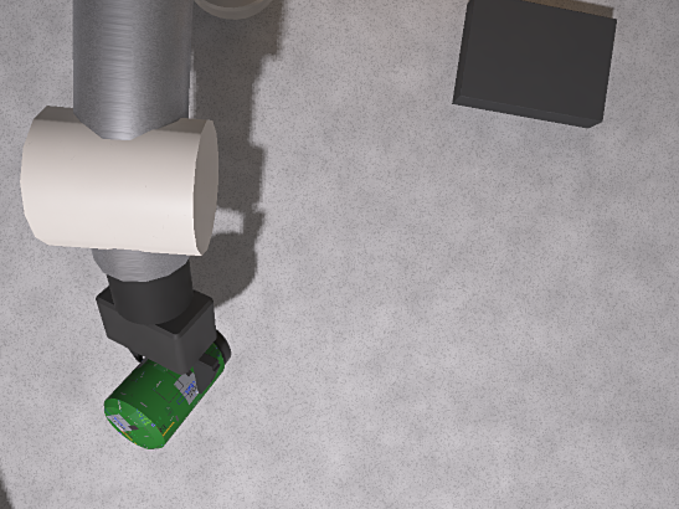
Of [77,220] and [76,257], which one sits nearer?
[77,220]

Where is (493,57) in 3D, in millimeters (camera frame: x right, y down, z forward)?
(221, -282, 819)

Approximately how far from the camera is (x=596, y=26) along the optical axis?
0.828m

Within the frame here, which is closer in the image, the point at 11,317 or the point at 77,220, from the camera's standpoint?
the point at 77,220

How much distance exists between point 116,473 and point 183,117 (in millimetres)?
607

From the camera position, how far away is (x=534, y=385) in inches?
34.16

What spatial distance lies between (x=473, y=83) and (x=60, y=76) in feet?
1.928

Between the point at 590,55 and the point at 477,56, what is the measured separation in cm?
16.8

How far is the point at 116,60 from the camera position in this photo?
395 millimetres

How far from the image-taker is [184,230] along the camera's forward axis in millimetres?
416

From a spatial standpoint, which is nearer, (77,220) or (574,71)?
(77,220)

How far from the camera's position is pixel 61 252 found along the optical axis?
0.829 meters

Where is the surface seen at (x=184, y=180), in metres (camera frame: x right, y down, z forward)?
(-0.107, -0.051, 0.403)

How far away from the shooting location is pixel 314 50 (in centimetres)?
84.9

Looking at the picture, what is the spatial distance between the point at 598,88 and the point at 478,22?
20.0cm

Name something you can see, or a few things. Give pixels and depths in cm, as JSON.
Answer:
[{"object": "jar", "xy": [158, 399], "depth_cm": 58.9}, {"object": "box", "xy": [534, 61], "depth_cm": 82.2}]

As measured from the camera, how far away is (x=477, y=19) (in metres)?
0.817

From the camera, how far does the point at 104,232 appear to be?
1.378 ft
